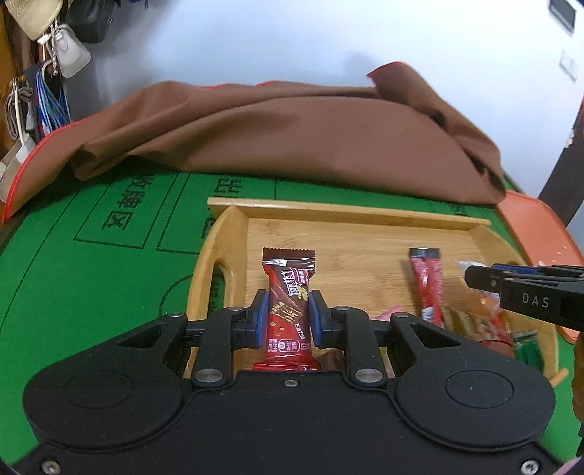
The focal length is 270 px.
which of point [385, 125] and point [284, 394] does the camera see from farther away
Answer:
point [385, 125]
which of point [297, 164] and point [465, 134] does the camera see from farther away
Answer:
point [465, 134]
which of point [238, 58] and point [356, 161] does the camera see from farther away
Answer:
point [238, 58]
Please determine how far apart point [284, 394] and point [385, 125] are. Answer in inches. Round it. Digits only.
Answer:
17
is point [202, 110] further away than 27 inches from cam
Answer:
No
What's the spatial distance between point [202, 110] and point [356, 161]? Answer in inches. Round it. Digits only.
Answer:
8
